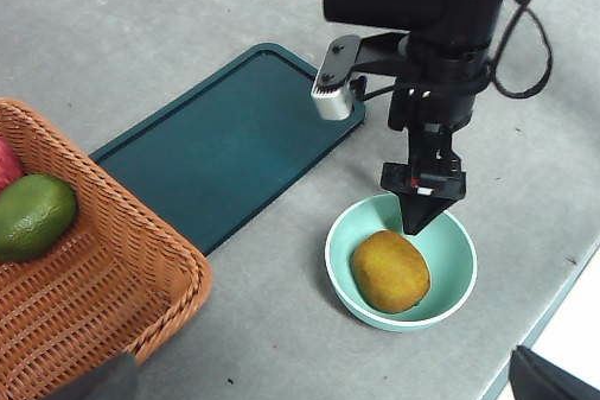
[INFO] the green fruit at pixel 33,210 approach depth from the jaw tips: 30.4 cm
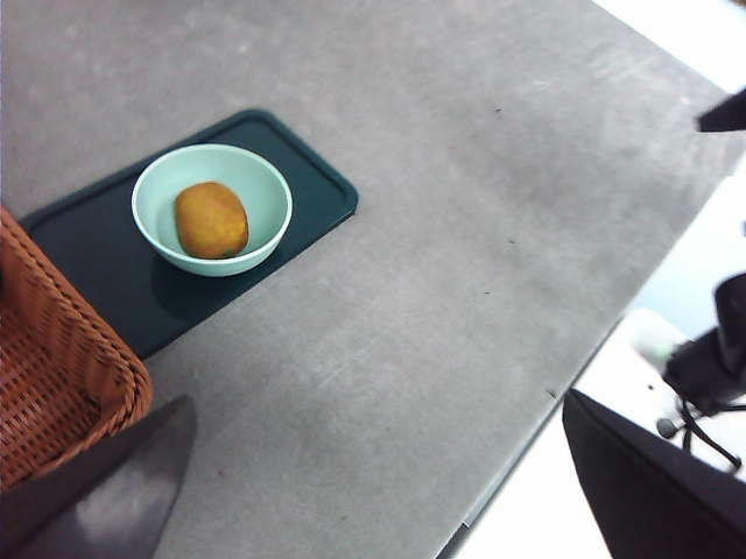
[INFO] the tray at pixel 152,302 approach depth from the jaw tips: 29.0 cm
